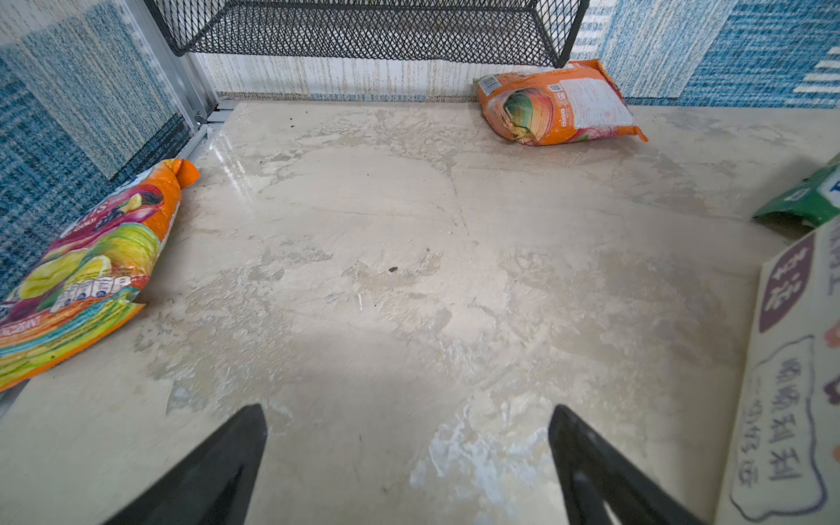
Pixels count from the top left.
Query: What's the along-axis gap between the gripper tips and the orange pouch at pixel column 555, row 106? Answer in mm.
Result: 254 mm
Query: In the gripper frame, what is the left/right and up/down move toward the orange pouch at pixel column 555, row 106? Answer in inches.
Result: Right by 6.1 in / up by 3.2 in
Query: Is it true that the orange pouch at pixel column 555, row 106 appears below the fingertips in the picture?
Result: No
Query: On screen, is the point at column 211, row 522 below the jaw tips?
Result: Yes
